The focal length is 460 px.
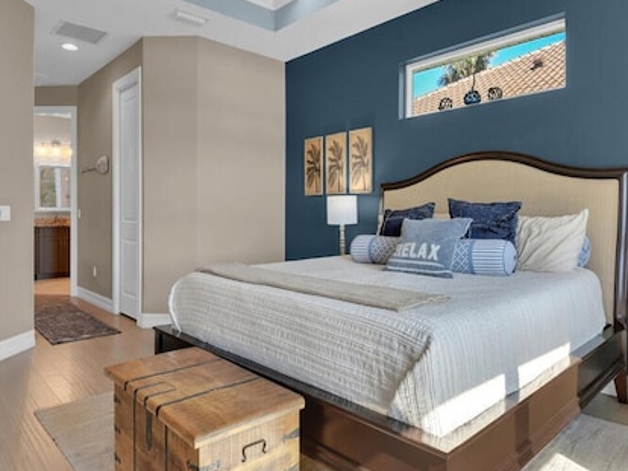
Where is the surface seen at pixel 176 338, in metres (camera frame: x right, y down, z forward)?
(-0.72, 0.54, 2.48)

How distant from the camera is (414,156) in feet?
12.6

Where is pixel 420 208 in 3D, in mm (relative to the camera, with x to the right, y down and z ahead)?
(786, -202, 3345)

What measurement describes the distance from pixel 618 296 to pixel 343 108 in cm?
282

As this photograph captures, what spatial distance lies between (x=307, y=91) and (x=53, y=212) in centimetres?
556

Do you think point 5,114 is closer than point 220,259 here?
Yes

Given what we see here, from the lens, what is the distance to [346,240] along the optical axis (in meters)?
4.50

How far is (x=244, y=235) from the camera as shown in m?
4.90

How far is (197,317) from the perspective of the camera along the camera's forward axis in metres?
2.41

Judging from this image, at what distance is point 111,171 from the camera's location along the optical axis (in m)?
5.05

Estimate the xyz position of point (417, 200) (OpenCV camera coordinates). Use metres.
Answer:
(0.85, -0.29, 3.72)

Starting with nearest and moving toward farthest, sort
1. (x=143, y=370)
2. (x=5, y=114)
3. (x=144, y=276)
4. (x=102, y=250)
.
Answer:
(x=143, y=370) → (x=5, y=114) → (x=144, y=276) → (x=102, y=250)

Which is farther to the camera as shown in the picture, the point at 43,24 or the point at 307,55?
the point at 307,55

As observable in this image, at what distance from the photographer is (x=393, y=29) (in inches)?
156

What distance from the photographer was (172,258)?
4.49 m

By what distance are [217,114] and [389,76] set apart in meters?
1.75

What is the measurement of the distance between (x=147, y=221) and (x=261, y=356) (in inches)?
113

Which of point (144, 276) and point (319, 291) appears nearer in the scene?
point (319, 291)

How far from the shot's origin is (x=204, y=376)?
69.7 inches

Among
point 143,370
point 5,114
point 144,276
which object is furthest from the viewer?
point 144,276

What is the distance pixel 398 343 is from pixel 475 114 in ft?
8.22

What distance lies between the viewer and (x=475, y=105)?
11.2ft

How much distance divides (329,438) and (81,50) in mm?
4784
